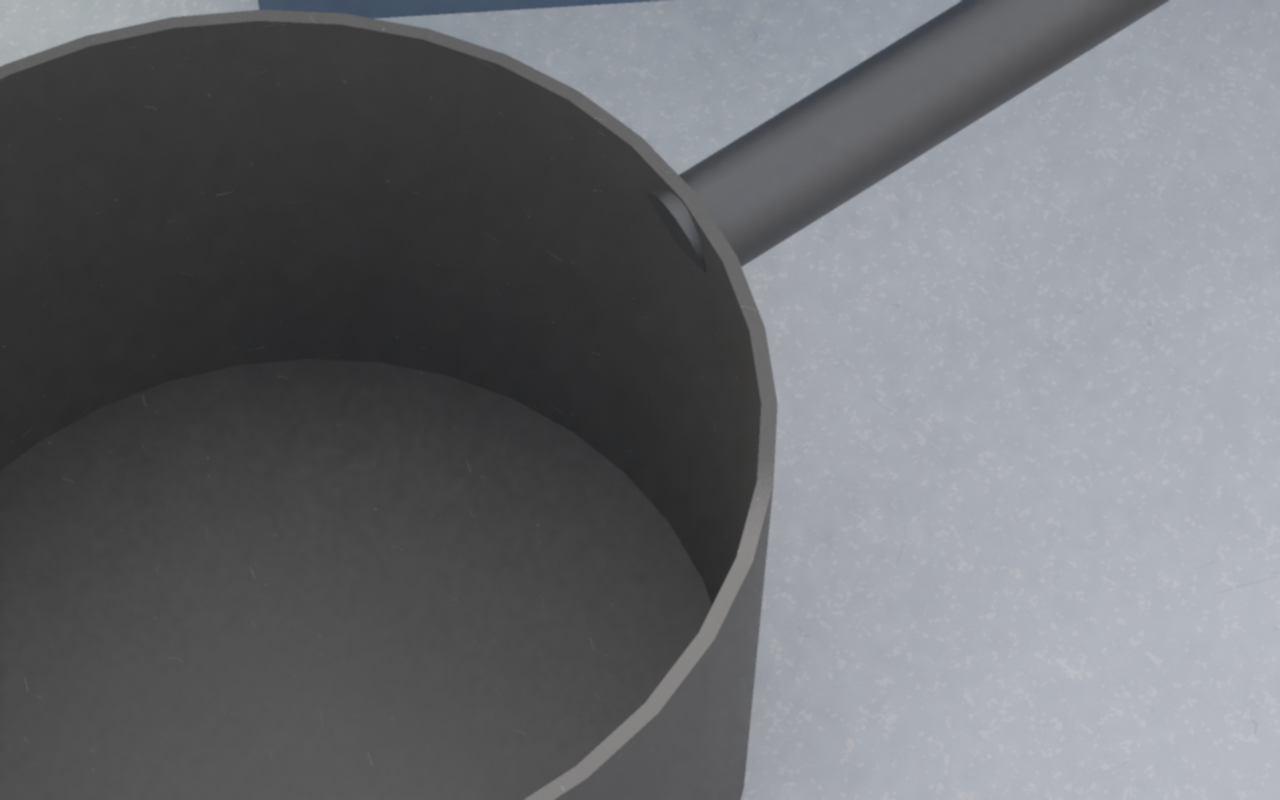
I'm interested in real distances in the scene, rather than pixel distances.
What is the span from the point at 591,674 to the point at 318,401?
0.313 feet

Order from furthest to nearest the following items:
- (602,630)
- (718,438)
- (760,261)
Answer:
(760,261) → (602,630) → (718,438)

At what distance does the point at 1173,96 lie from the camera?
2.506 feet

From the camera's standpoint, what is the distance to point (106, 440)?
0.70m

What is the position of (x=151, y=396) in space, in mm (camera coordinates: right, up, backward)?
(-111, 1, -709)

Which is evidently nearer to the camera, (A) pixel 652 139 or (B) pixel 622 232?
(B) pixel 622 232

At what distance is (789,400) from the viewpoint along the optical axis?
2.335 ft

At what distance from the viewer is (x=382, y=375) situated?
2.335ft

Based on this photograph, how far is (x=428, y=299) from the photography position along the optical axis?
0.69 m

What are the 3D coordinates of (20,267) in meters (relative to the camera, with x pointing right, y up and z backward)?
(-0.131, 0.028, -0.658)

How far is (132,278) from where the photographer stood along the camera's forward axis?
0.68 metres

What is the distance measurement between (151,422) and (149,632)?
56 mm

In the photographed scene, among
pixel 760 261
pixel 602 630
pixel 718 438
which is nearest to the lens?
pixel 718 438

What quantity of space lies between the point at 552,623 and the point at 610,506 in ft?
0.11

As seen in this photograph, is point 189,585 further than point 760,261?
No

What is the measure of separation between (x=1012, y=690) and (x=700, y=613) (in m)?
0.07

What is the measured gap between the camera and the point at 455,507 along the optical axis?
2.265 ft

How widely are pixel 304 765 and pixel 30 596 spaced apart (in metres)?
0.07

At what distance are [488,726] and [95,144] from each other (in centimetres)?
14.7

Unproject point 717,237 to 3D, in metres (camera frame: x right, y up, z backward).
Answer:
(0.015, 0.031, -0.593)

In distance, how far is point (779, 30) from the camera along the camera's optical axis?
0.78m

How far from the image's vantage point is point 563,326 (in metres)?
0.67

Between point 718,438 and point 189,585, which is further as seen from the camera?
point 189,585
